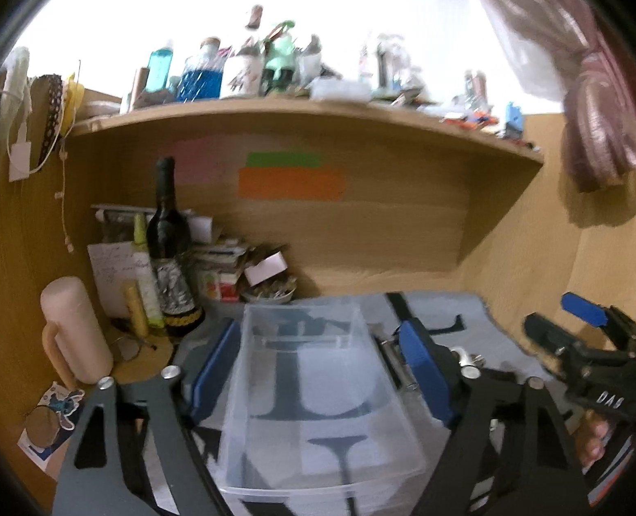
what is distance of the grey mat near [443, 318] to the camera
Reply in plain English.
From the lens, the grey mat near [443, 318] is about 0.458 meters away.
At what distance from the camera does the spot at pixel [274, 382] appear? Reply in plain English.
The depth of the spot at pixel [274, 382] is 0.302 meters.
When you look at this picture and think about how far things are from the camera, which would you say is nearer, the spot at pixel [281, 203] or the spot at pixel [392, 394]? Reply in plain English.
Of the spot at pixel [281, 203] and the spot at pixel [392, 394], the one in front from the camera's view is the spot at pixel [392, 394].
